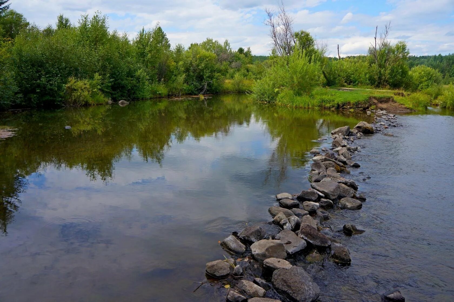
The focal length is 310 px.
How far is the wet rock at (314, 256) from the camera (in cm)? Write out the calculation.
Edge pixels: (305, 257), (322, 257)
Physical size ≈ 33.1 cm
Size in the image = 322 - 305 = 17 px
Distance from the camera = focal length * physical size / size in the image = 310 * 33.1 / 17 = 603.6 cm
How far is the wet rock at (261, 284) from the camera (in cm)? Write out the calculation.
Edge pixels: (254, 278), (270, 288)
Physical size ≈ 30.8 cm
Size in the image = sqrt((270 - 254)^2 + (288 - 278)^2) = 19 px
Distance from the camera = focal length * physical size / size in the image = 310 * 30.8 / 19 = 502.5 cm
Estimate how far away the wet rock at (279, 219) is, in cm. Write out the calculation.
Edge pixels: (273, 222), (284, 214)
Physical size ≈ 32.3 cm
Size in the image = sqrt((284 - 273)^2 + (222 - 214)^2) = 14 px
Distance from the camera = focal length * physical size / size in the image = 310 * 32.3 / 14 = 715.2 cm
